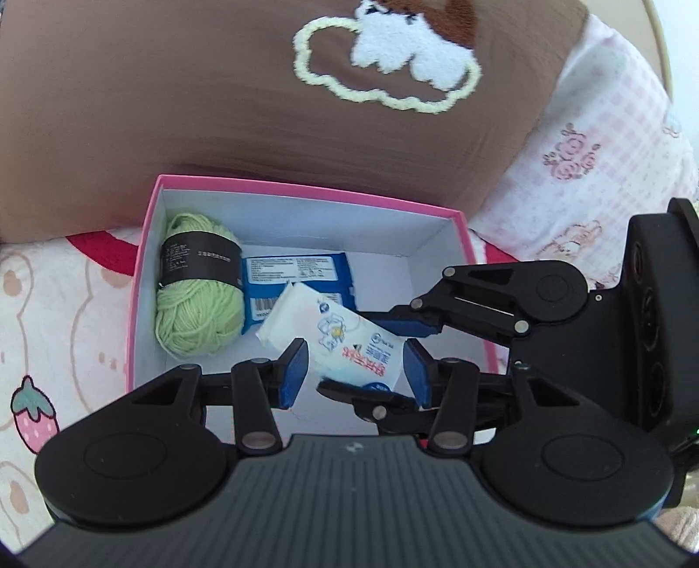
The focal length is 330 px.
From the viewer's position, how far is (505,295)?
0.15 meters

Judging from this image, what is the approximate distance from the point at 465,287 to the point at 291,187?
15.7 cm

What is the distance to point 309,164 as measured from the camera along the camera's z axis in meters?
0.26

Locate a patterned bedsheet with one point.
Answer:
[35, 415]

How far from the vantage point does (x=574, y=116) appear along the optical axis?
284mm

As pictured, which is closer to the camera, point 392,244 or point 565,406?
point 565,406

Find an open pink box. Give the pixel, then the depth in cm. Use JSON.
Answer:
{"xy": [306, 190], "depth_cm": 25.8}

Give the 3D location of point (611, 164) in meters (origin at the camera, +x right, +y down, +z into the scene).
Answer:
(0.347, -0.142, 0.315)

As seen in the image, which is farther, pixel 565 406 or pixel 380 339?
pixel 380 339

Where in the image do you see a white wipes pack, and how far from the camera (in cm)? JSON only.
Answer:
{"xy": [345, 341], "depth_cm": 17.9}

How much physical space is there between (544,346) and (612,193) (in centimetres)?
40.5

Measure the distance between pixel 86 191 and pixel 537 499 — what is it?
0.34m

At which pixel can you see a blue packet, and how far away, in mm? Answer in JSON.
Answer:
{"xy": [297, 271], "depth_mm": 322}

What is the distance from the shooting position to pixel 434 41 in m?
0.20

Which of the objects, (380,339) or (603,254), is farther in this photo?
(603,254)

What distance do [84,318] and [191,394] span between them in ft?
0.90

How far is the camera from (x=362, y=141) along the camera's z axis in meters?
0.26

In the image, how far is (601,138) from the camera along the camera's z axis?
288 millimetres

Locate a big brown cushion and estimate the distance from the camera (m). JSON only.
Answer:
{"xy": [175, 109], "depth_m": 0.203}

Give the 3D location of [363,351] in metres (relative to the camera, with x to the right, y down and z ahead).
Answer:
(0.007, 0.045, 0.182)

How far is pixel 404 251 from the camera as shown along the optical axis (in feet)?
1.25

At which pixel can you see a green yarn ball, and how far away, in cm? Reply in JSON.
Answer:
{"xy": [197, 306], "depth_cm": 22.4}

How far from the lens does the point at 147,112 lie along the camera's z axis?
0.20m
